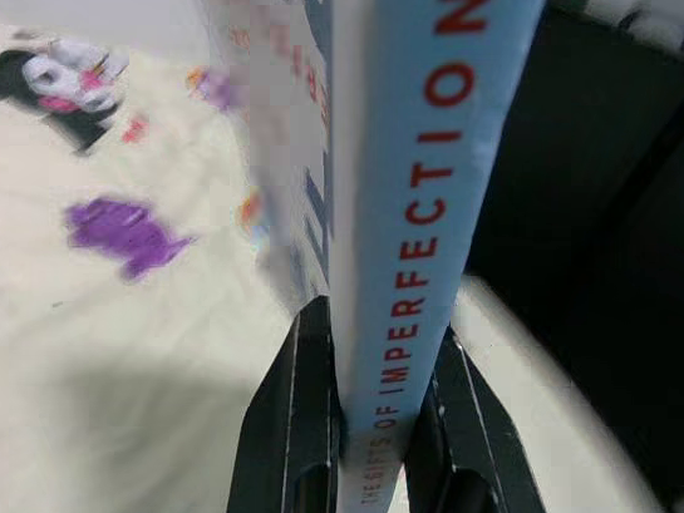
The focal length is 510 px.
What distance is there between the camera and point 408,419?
3.03 inches

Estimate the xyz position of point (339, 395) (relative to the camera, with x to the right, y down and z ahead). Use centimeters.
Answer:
(0.0, 2.0, 7.5)

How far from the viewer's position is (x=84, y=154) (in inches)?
23.13

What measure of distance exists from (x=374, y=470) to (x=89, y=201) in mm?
510

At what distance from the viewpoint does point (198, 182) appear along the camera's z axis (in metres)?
0.65

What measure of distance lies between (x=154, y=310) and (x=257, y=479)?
15.18 inches

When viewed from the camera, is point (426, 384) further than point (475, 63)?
Yes

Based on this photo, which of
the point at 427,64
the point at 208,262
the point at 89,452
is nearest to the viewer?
the point at 427,64

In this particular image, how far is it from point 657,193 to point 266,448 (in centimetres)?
101.1

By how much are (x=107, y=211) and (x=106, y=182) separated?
2.45 inches

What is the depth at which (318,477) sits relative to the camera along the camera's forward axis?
6.5 centimetres

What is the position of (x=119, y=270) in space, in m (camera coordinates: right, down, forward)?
(-0.195, 0.012, 0.446)

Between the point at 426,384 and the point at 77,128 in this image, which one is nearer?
the point at 426,384

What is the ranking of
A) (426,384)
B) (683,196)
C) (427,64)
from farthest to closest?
(683,196) > (426,384) > (427,64)

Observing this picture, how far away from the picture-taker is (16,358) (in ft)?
1.07

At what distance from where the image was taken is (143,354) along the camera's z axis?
37.8cm

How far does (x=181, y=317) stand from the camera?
1.402 feet

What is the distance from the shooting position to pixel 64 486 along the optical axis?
0.892 ft

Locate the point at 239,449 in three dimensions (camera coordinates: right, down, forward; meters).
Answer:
(-0.014, 0.026, 0.069)

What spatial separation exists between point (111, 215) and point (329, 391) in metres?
0.50

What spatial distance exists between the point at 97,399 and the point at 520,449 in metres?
0.32

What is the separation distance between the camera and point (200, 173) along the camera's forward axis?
2.193 ft
